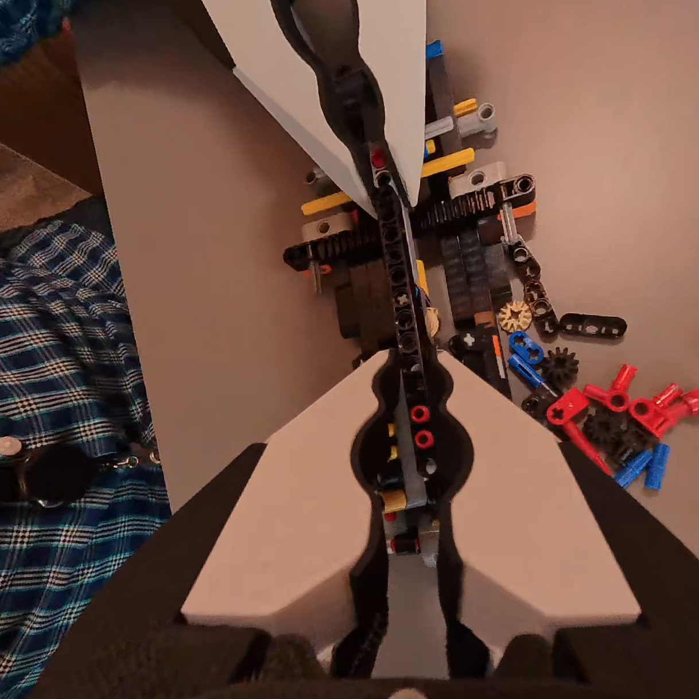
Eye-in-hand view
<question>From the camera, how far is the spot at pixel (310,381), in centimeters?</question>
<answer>21.3 centimeters</answer>
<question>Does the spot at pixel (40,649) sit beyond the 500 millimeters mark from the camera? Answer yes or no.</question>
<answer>No</answer>
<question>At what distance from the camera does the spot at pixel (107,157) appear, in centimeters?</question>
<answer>30.1 centimeters</answer>
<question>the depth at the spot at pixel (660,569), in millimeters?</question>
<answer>61 millimeters</answer>
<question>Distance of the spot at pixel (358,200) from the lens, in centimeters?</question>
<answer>17.7 centimeters</answer>
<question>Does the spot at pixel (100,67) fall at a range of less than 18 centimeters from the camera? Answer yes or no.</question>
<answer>No</answer>
